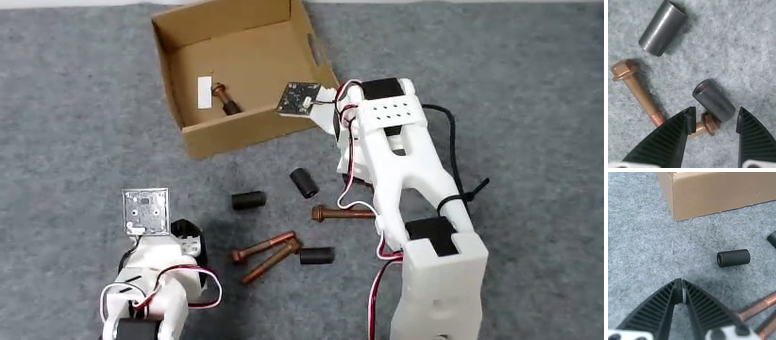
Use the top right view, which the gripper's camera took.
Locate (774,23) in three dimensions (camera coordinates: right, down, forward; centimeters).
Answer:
(6.1, -4.4, 12.1)

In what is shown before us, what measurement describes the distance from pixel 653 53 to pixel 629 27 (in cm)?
2.9

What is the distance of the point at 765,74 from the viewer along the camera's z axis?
5.36 inches

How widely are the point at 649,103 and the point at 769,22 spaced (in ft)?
0.362

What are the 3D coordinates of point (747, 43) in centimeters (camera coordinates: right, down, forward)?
(4.2, -3.0, 12.7)

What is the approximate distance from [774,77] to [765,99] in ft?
0.068

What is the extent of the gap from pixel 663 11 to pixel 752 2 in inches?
2.41

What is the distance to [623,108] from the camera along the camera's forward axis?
154mm

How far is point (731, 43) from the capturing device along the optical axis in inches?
5.03

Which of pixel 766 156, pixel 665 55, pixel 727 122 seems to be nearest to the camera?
pixel 766 156

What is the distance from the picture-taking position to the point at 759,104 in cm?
14.7

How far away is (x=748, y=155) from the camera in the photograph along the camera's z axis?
0.081m

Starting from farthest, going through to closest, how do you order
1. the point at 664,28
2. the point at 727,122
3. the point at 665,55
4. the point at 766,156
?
the point at 727,122
the point at 665,55
the point at 664,28
the point at 766,156

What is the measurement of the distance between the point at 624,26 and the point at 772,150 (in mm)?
122

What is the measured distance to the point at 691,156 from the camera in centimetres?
17.4

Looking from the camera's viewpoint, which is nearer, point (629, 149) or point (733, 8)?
point (733, 8)

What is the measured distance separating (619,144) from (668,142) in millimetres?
97

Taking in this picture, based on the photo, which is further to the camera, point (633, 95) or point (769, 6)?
point (633, 95)

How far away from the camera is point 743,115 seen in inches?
4.61

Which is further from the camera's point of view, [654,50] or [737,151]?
[737,151]

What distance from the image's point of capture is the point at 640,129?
0.533ft

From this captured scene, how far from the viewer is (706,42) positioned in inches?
5.04

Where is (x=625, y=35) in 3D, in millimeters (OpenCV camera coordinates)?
(-48, -35, 129)
